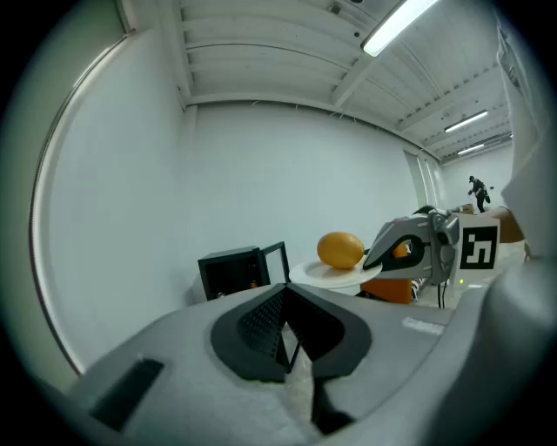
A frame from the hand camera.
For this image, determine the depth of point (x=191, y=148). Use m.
About 1.08m.
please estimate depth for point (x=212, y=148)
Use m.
About 1.16m.
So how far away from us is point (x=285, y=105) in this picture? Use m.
About 1.44m.
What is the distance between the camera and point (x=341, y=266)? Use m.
About 0.19m.
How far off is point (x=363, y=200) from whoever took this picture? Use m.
About 1.60m.
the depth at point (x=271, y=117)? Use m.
About 1.37m.
